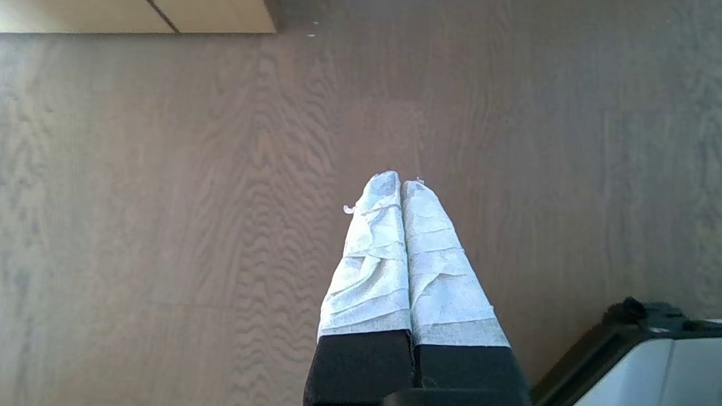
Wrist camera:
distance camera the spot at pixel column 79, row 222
66.3cm.

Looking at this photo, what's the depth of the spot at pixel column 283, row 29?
70.7cm.

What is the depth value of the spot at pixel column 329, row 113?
68.5cm.

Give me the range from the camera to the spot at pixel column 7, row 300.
65.1cm.

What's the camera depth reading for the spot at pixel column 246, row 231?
65.6cm.

